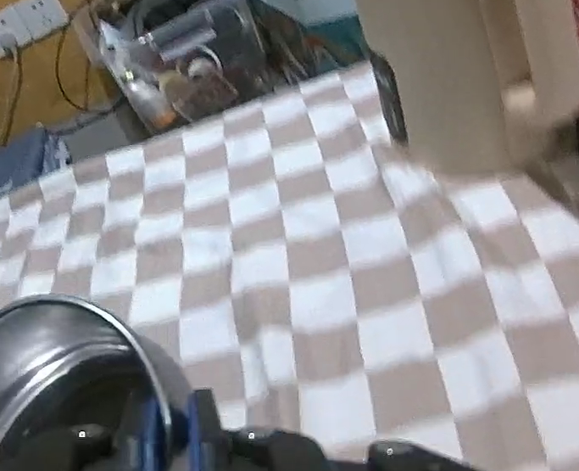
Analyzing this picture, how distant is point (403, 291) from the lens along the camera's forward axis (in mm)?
356

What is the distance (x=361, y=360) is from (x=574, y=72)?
19.2cm

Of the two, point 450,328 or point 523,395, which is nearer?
point 523,395

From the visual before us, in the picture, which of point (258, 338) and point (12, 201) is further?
point (12, 201)

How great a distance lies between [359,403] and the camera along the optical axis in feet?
1.01

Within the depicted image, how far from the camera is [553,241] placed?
13.63 inches

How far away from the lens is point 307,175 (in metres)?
0.47

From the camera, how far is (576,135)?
39.6cm

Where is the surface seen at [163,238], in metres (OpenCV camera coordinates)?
(-0.094, 0.002, 0.467)

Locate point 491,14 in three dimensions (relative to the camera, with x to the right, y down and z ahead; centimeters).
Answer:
(11.9, -12.5, 33.4)

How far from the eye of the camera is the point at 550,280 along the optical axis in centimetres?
32.8

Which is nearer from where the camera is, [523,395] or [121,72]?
[523,395]

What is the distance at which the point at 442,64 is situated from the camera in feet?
1.21

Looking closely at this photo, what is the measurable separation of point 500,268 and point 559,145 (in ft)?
0.39

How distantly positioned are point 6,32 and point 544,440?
3.948 ft

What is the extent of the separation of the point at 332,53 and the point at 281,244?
0.46 metres

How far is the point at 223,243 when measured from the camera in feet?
1.45

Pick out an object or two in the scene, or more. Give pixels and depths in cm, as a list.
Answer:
- beige electric kettle (462, 23): 34.3 cm
